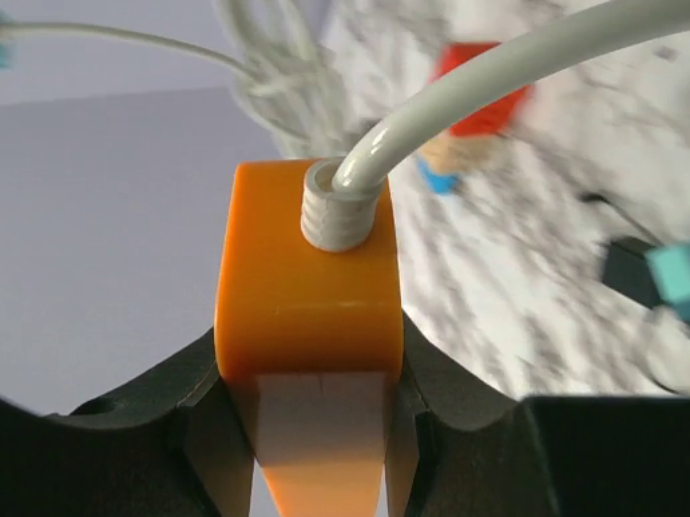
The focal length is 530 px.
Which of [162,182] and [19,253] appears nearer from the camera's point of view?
[19,253]

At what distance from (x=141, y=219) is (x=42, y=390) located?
273 mm

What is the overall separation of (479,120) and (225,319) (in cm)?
42.7

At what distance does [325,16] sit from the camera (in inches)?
33.31

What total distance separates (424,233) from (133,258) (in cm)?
42.8

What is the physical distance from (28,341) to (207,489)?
729mm

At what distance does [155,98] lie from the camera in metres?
0.893

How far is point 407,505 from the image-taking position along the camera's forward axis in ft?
0.272

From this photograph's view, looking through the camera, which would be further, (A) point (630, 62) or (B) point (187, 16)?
(B) point (187, 16)

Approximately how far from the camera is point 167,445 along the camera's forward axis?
0.065 m

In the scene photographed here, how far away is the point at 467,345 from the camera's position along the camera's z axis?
24.58 inches

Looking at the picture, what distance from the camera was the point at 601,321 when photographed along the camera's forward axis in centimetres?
42.8

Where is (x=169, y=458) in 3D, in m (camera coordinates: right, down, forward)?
(-0.022, 0.025, 0.066)

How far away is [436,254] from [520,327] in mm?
160

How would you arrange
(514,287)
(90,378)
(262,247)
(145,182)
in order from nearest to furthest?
(262,247)
(514,287)
(90,378)
(145,182)

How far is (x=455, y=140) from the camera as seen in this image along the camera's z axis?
18.93 inches

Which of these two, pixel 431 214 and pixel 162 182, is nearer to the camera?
pixel 431 214

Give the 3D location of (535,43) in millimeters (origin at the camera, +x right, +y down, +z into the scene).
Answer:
(26, -29, 69)

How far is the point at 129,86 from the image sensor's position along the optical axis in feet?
2.858

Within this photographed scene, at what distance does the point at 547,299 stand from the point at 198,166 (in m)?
0.605

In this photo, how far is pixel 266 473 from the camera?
0.134 m

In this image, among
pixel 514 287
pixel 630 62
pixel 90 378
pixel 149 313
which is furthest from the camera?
pixel 149 313

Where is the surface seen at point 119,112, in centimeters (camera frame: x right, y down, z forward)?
(-37.5, -24.3, 86.1)
